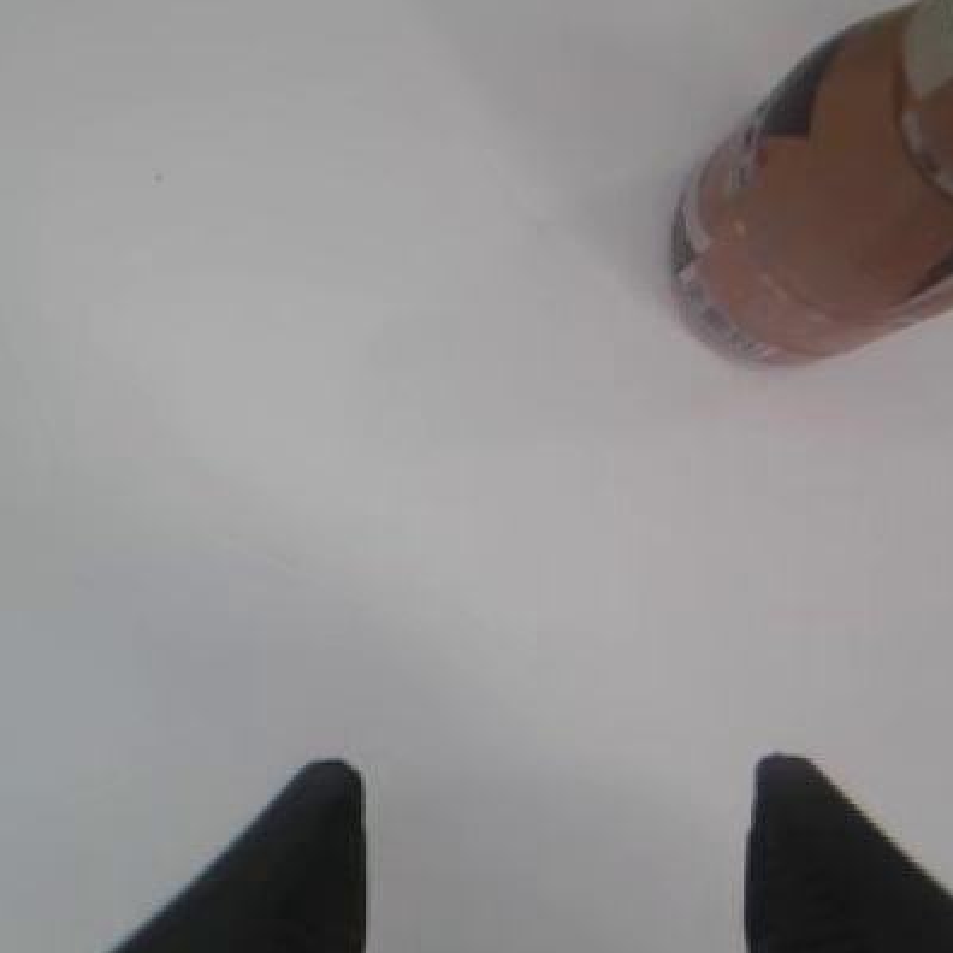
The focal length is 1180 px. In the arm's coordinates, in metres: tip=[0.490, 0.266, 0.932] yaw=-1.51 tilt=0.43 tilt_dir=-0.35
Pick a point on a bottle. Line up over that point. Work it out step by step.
Bottle: at (913, 157)
Going straight down, the gripper lands at: (427, 682)
Offset right in the picture ≈ 0.068 m
Offset up in the picture ≈ 0.094 m
Picture right, in the arm's axes = (cos(yaw), sin(yaw)) = (cos(-1.51), sin(-1.51)) = (0.061, -0.998)
Picture up, in the arm's axes = (-sin(yaw), cos(yaw)) = (0.998, 0.061)
Move = offset right * picture right + offset up * picture up = 0.068 * (0.061, -0.998) + 0.094 * (0.998, 0.061) = (0.098, -0.062) m
Target = tip + move = (0.490, 0.266) + (0.098, -0.062) = (0.588, 0.204) m
Length of the move = sqrt(0.098^2 + (-0.062)^2) = 0.116 m
Lined up already (within 0.02 m)? 0.116 >= 0.02, so no
